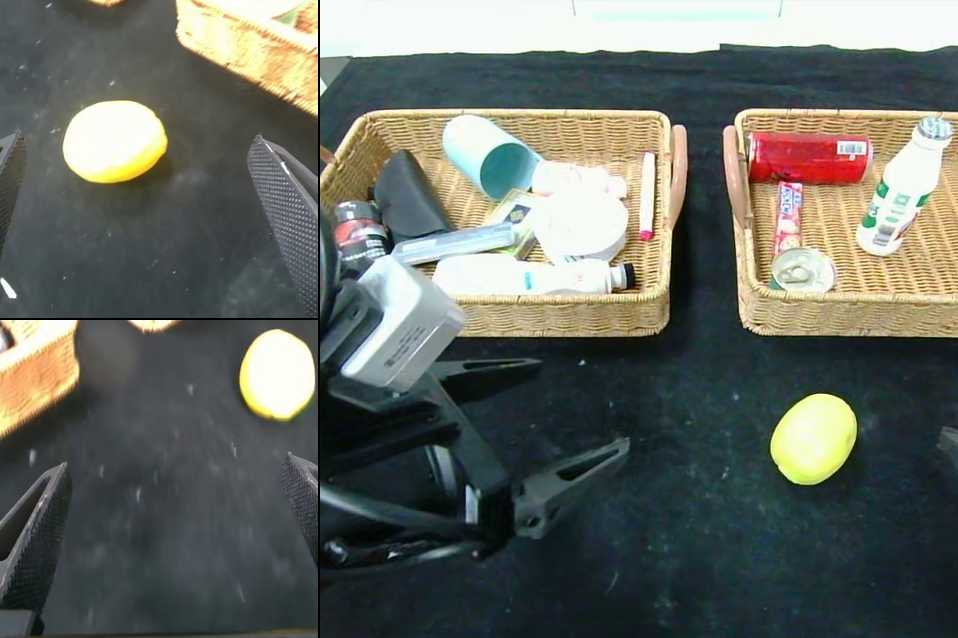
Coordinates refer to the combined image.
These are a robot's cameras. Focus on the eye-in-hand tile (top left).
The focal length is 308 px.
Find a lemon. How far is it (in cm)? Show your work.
Pixel: (115, 141)
Opposite edges: (62, 146), (167, 137)
Size in pixels = √((167 - 62)² + (146 - 137)²) = 105 px
Real size ≈ 8.5 cm
Depth = focal length × real size / size in pixels = 308 × 8.5 / 105 = 24.9 cm
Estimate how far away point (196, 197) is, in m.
0.243
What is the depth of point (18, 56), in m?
0.362
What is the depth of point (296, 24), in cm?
26.6
